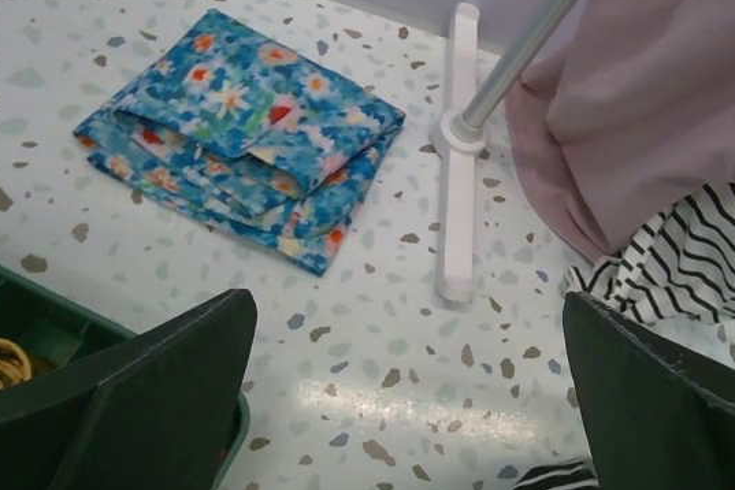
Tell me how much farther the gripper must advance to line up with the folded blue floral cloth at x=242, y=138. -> 11.3 inches
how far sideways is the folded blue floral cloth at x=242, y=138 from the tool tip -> Left 6.4 inches
